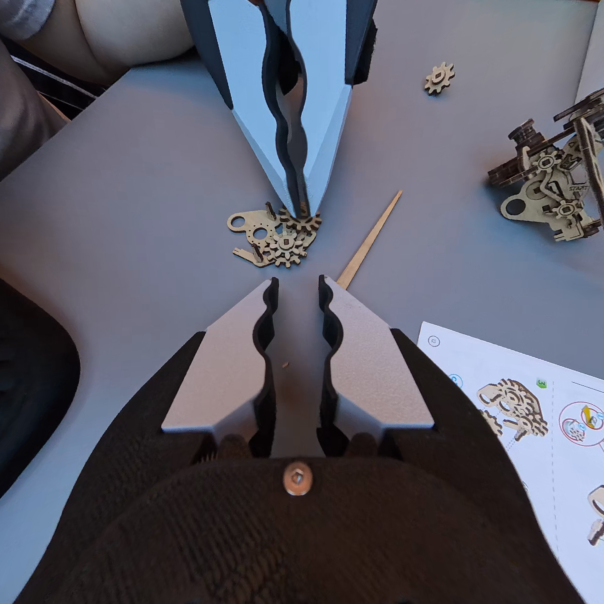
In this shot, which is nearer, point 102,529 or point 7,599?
point 102,529

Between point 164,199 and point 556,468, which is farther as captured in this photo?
point 164,199

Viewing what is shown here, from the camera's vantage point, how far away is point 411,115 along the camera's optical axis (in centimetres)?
21.3

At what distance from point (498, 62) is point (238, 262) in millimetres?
298

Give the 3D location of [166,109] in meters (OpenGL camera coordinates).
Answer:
(-0.126, 0.179, -0.236)

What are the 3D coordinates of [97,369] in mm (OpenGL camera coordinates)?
(-125, -41, -154)

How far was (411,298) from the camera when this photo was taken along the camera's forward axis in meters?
0.16

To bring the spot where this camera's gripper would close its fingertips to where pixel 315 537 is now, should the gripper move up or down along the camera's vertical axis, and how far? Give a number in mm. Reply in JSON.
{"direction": "down", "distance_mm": 53}

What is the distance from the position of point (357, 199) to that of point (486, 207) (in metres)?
0.09

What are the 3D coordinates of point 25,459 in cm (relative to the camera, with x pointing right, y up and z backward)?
(-14.7, -8.4, -13.5)

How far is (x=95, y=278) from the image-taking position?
0.18m

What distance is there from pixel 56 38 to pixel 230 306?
32.6 centimetres

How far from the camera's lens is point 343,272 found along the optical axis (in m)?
0.16

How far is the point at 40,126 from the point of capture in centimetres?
24.2

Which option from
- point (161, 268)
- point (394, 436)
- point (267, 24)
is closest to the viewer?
point (394, 436)

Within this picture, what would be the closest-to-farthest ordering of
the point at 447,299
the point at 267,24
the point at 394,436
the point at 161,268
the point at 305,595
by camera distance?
the point at 305,595 < the point at 394,436 < the point at 267,24 < the point at 447,299 < the point at 161,268

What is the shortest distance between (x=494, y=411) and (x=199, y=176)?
0.25 m

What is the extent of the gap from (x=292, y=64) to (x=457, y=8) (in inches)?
9.96

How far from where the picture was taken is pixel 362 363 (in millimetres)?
81

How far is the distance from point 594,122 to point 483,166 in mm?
61

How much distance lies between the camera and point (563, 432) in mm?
127

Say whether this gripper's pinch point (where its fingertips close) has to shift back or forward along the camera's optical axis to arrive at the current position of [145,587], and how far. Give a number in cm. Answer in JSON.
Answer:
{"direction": "back", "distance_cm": 11.5}

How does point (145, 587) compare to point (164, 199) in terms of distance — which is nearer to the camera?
point (145, 587)

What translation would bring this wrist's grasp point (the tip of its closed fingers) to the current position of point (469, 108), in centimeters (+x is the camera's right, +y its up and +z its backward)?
(14.2, 14.9, -5.9)

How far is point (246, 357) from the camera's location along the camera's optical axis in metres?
0.08

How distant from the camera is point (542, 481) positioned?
120mm

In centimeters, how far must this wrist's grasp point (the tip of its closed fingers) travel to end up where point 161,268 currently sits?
9.9
